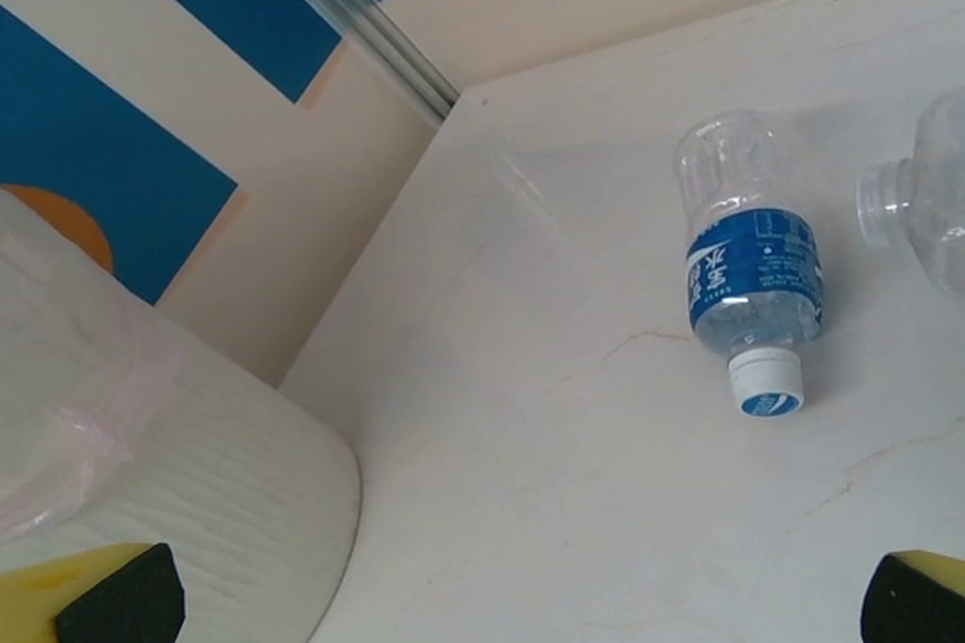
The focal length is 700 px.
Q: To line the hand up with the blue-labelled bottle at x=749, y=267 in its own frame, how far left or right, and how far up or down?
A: right: 10.4 centimeters, down: 4.4 centimeters
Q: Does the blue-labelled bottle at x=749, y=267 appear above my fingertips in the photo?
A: yes
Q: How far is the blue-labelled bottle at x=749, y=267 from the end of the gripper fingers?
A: about 25.4 centimeters
